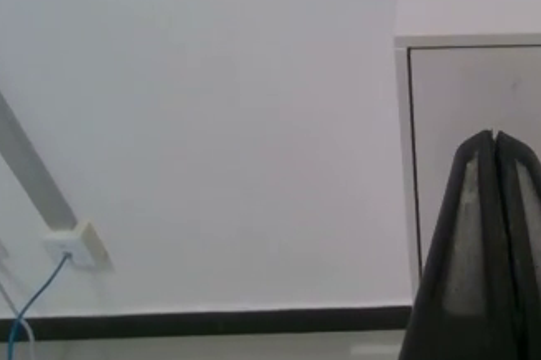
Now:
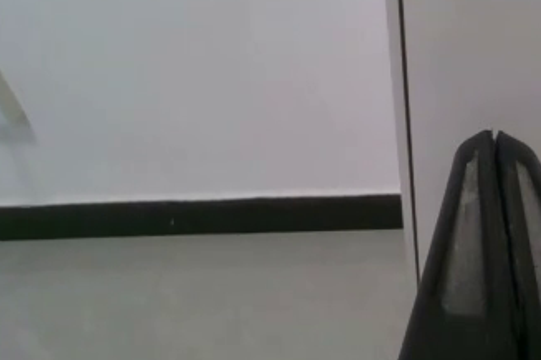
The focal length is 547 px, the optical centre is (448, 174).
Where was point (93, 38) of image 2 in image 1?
[167, 205]
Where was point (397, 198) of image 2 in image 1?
[408, 307]
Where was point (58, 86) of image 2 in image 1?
[136, 235]
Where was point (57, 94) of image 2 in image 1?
[134, 241]
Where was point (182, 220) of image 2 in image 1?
[230, 324]
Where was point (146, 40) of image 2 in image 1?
[209, 205]
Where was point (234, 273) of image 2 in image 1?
out of view
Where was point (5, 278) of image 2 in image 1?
out of view
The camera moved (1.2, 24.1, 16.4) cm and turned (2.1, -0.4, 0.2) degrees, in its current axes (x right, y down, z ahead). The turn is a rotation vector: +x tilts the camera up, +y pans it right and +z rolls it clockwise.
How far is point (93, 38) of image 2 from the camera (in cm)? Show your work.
Match in image 1: (167, 205)
Lens distortion: small
Without the rotation = (167, 205) rotated by (-2.1, 0.4, -0.2) degrees = (171, 226)
Disparity in y = 226 - 38 = 188 px
Pixels from centre = 226 - 174 = 52 px
Depth = (focal length × move down - pixels from centre × move ahead) / disparity = (547 × 24.1 - 52 × 16.4) / 188 = (13182.7 - 852.8) / 188 = 12329.9 / 188 = 65.6 cm
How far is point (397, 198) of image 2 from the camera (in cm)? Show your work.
Match in image 1: (408, 307)
Lens distortion: small
Without the rotation = (408, 307) rotated by (-2.1, 0.4, -0.2) degrees = (412, 328)
Disparity in y = 328 - 198 = 130 px
Pixels from centre = 328 - 174 = 154 px
Depth = (focal length × move down - pixels from centre × move ahead) / disparity = (547 × 24.1 - 154 × 16.4) / 130 = (13182.7 - 2525.6) / 130 = 10657.1 / 130 = 82.0 cm
